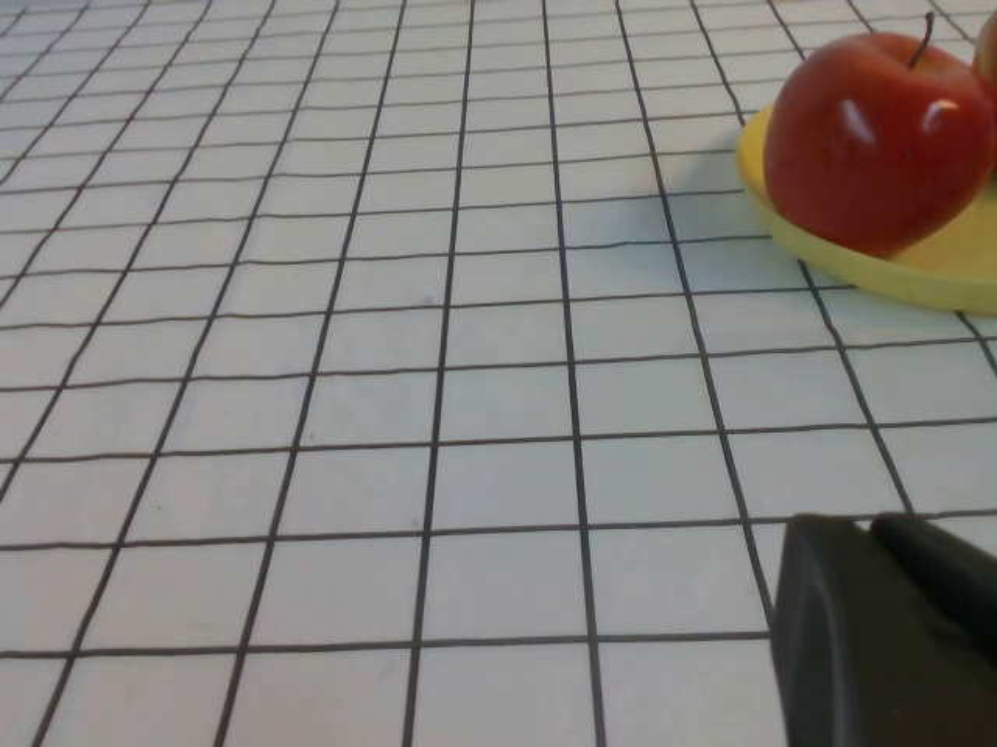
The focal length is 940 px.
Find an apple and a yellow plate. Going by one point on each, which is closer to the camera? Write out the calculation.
Apple: at (880, 140), depth ~ 32.7 cm
Yellow plate: at (946, 271), depth ~ 36.7 cm
Comparison: 32.7 < 36.7
Closer: apple
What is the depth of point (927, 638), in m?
0.087
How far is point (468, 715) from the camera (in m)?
0.241
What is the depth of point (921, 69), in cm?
33.2
